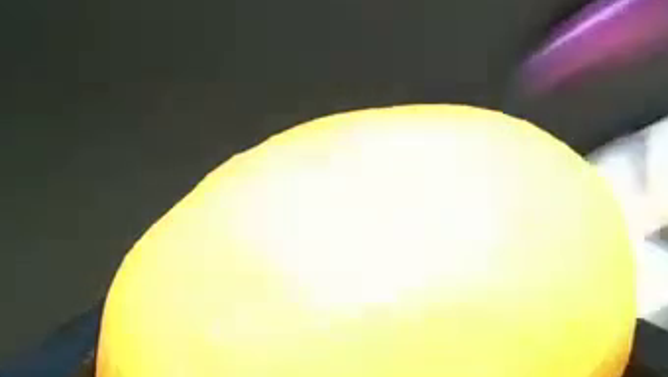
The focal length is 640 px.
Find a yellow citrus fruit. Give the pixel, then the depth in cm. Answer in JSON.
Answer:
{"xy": [362, 334], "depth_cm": 6.3}

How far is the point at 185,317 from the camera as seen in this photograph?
0.219 ft

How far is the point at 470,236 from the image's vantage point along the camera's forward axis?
68 mm

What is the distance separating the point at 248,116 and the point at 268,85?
12 mm

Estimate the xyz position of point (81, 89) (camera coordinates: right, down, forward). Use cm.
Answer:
(-7.1, -2.8, 17.7)

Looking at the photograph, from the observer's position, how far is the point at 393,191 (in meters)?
0.07

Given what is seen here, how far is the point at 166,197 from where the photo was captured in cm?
19.9

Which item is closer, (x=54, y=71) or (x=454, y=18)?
(x=54, y=71)

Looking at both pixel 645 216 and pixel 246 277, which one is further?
pixel 645 216

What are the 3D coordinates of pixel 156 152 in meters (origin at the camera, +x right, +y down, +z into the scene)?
(-0.055, -0.011, 0.193)

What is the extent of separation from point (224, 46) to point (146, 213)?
57 mm

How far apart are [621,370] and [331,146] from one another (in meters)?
0.04

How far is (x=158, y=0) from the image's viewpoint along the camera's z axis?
0.18 m

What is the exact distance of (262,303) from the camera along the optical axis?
0.213ft

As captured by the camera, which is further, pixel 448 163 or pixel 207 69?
pixel 207 69

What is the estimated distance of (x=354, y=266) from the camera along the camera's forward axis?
0.07 m

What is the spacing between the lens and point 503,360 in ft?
0.21
